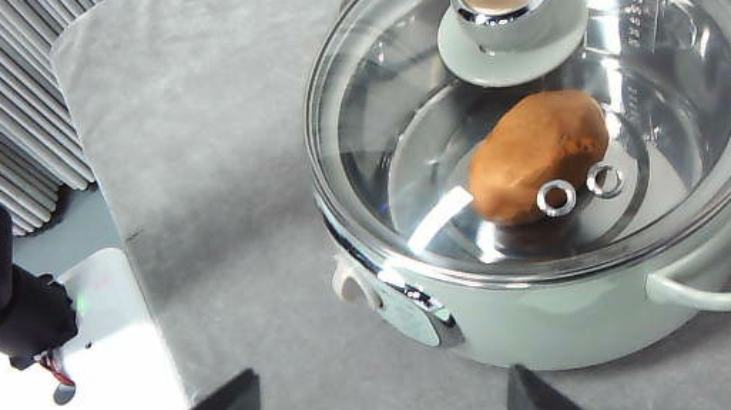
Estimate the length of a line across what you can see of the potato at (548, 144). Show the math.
True span ≈ 8.9 cm
Edges: (473, 205), (598, 105)
Span in pixels = √((598 - 473)² + (205 - 105)²) = 160 px
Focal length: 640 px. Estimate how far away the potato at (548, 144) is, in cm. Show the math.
Depth = focal length · true span / span in pixels = 640 · 8.9 / 160 = 35.6 cm
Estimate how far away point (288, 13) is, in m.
0.62
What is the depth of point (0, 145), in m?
1.46
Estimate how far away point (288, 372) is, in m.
0.44
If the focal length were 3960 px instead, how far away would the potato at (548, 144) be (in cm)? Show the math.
Depth = focal length · true span / span in pixels = 3960 · 8.9 / 160 = 220.3 cm
